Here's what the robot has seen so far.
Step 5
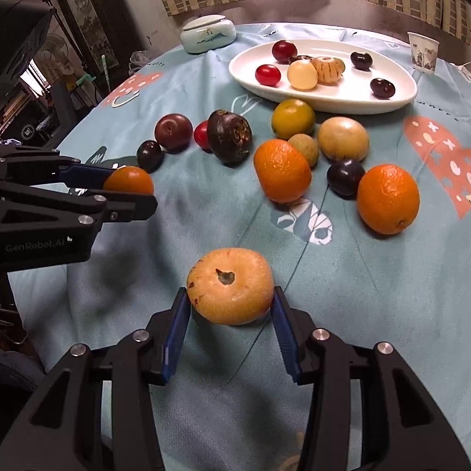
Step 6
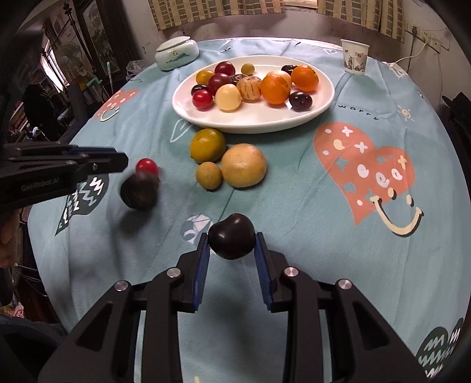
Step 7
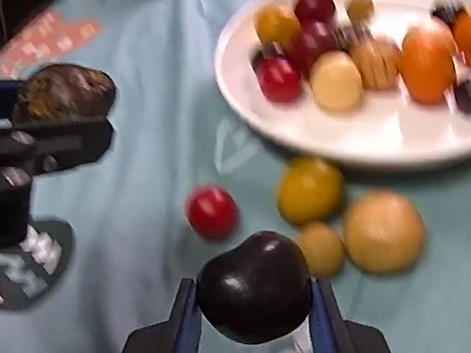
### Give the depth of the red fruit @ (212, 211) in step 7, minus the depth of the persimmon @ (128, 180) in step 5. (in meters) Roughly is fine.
0.13

